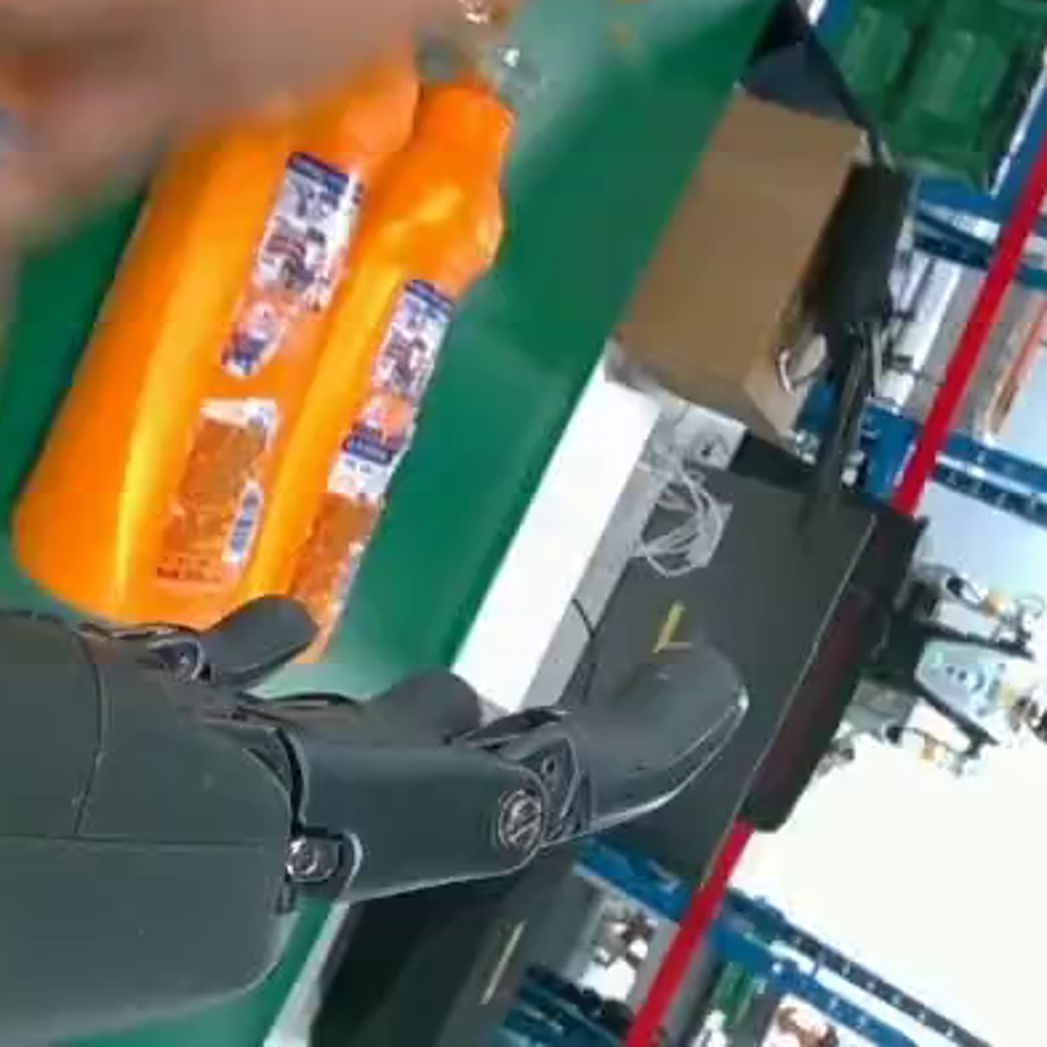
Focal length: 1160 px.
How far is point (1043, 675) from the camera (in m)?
3.98
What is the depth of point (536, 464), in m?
0.85
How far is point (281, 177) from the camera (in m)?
0.40
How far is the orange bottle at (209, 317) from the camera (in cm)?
40.8
